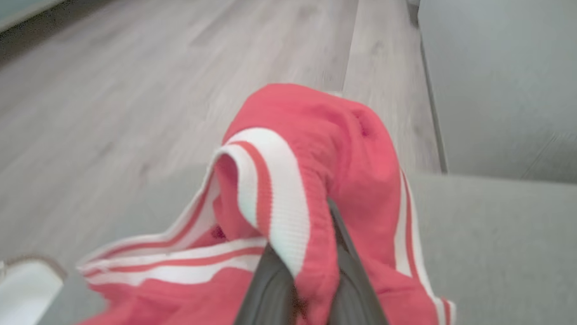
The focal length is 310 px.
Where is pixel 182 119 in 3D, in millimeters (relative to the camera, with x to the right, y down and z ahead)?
(-345, -140, 1051)

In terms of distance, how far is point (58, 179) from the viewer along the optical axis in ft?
2.885

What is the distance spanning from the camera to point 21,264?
0.511 meters

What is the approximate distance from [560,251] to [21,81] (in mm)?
1750

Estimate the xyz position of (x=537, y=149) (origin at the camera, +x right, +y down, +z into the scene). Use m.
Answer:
(0.338, -0.018, 0.395)

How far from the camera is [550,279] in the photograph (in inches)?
7.57

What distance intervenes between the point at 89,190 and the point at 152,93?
1.546 ft

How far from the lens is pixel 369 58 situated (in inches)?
50.44

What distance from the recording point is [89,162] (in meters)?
0.924

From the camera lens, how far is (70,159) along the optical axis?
0.937 meters

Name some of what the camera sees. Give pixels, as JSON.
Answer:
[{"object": "garment", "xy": [308, 148]}]

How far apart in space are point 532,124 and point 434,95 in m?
0.424

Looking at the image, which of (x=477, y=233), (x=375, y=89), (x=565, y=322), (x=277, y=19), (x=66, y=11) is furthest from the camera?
(x=66, y=11)

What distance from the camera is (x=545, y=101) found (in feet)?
1.351

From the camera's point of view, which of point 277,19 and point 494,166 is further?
point 277,19

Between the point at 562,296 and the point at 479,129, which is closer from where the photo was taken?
the point at 562,296

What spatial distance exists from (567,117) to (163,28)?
5.645 feet

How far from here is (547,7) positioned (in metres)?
0.604
